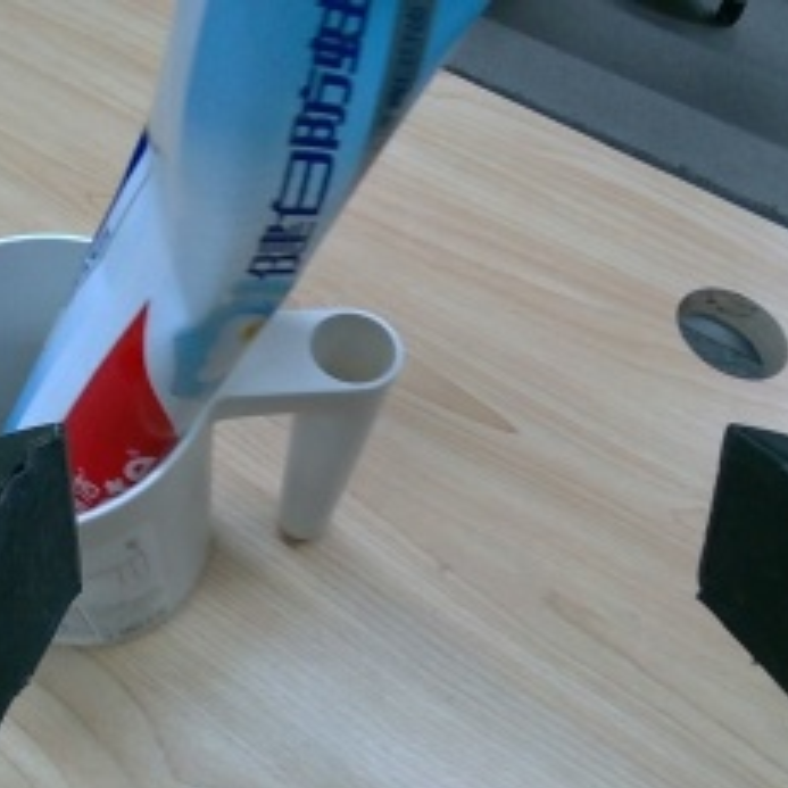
Q: Let me know the depth of the side handle.
A: 17.3 centimeters
Q: Planning a pinch grasp on the round grey cover: how wide is it?
A: 4.9 centimeters
Q: depth check: the round grey cover vs the cup, which is farther
A: the round grey cover
